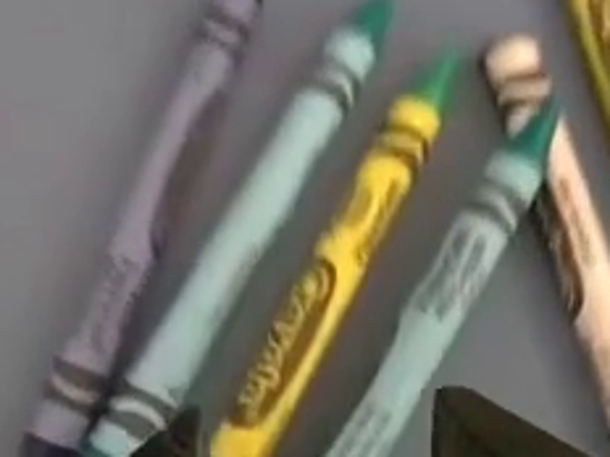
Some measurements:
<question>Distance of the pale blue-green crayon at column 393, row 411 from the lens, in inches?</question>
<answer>roughly 5.1in</answer>
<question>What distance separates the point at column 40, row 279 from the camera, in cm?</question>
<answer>roughly 12.8cm</answer>
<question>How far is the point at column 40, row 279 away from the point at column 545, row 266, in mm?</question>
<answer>roughly 83mm</answer>
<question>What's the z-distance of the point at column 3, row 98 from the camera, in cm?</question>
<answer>roughly 13.4cm</answer>
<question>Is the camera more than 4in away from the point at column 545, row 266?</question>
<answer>yes</answer>
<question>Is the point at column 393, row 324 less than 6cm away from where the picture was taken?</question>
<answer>no</answer>
